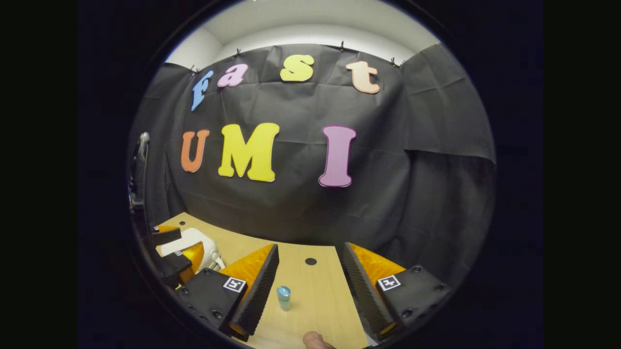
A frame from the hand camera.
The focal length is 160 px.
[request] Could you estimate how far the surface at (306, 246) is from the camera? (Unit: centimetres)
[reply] Looks like 78.3 centimetres.
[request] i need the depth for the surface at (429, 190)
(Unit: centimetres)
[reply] Its depth is about 61.7 centimetres.
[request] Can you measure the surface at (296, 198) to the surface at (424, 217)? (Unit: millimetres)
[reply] It comes to 653 millimetres.
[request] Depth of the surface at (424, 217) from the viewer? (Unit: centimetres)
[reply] Its depth is about 62.7 centimetres.
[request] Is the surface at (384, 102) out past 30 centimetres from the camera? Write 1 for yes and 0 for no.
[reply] 1
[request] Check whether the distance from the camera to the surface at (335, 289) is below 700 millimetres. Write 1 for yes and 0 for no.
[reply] 1
